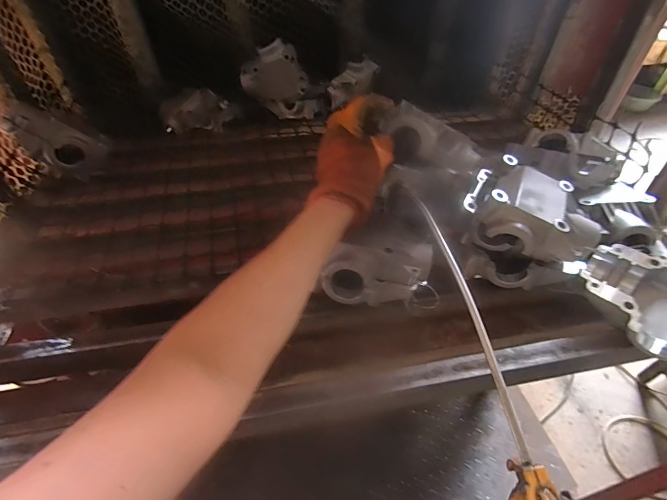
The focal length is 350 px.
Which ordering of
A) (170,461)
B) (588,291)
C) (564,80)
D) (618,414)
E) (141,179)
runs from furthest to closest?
(618,414)
(564,80)
(141,179)
(588,291)
(170,461)

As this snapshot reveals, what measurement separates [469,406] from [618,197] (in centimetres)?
85.6

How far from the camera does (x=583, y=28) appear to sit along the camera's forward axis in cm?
73.7

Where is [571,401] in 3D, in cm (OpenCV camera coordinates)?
(97.1, 61.9, 144.1)

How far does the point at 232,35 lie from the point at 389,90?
42.5 centimetres

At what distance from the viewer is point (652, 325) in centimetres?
44.4

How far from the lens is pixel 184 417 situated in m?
0.225

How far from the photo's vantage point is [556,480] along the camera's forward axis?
1.031m

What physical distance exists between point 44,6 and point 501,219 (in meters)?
1.053

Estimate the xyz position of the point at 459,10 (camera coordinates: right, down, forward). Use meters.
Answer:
(0.316, -0.602, 0.888)

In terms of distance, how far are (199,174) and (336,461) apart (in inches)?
34.57

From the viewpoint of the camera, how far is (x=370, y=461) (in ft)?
3.413

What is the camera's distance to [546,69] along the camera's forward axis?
32.31 inches

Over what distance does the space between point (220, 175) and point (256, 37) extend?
41.1cm

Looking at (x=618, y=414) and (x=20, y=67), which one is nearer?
(x=20, y=67)

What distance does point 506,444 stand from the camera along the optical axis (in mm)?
1084

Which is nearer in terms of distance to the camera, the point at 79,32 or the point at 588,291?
the point at 588,291

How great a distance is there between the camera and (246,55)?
89.2 cm

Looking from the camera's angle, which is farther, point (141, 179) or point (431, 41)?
point (431, 41)

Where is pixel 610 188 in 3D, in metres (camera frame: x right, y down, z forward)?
(0.432, -0.096, 0.551)

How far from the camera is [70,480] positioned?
16.6 centimetres

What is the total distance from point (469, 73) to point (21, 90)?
104.0 centimetres

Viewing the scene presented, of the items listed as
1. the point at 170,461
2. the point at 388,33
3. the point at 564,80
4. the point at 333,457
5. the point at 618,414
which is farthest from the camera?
the point at 618,414
